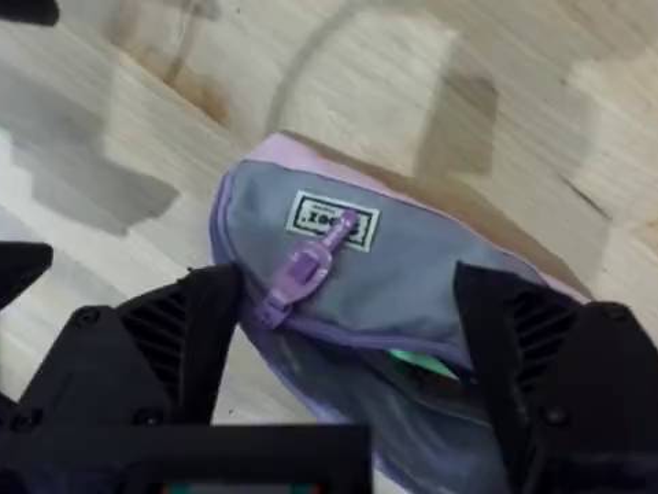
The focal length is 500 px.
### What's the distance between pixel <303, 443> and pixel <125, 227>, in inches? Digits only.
10.0

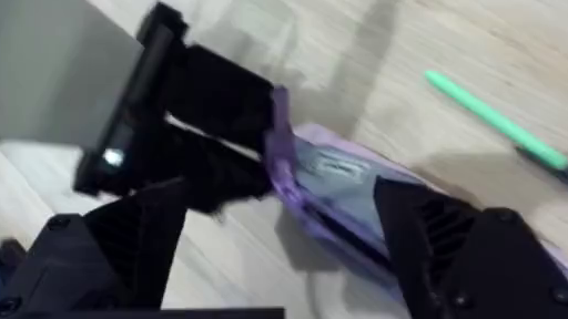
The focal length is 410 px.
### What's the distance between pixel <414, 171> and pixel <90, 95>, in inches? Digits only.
9.1

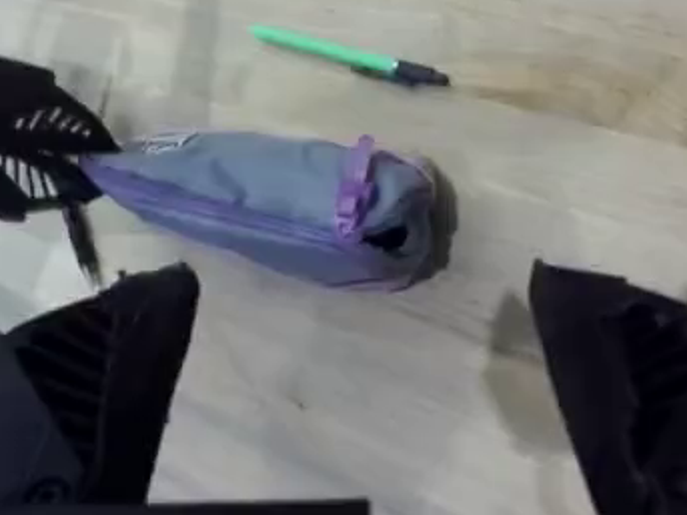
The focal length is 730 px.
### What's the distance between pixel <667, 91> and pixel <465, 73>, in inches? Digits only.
4.4

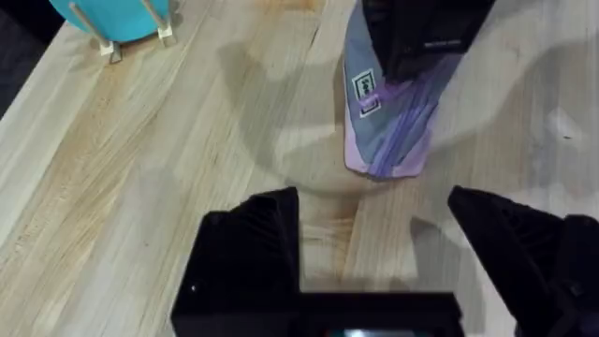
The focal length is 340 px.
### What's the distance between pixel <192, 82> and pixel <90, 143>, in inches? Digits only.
4.9

